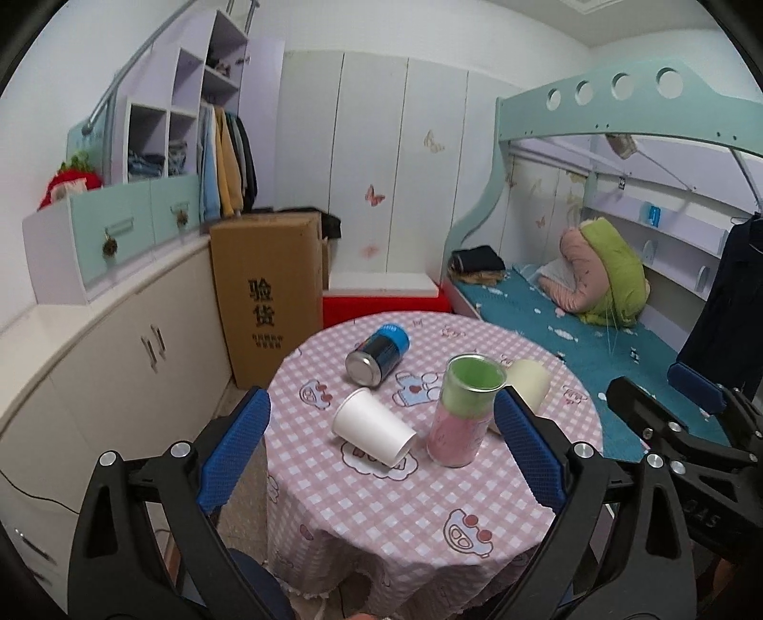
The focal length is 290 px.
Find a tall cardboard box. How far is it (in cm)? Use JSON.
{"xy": [266, 259], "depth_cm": 107.6}
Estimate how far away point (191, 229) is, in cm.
102.6
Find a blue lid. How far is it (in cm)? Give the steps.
Position in the image: (390, 330)
Endpoints: (384, 325), (409, 348)
Apparent size = sqrt((409 - 384)^2 + (348 - 325)^2) = 34 px
True size ≈ 5.9 cm
Depth = focal length * true size / apparent size = 290 * 5.9 / 34 = 50.3 cm
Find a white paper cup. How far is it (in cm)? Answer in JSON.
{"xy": [364, 420], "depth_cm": 31.6}
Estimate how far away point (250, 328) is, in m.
1.204
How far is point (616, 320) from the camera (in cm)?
123.0
